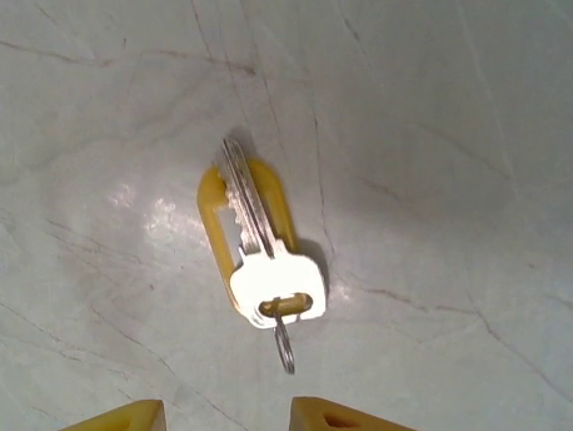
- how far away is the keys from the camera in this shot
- About 130 mm.
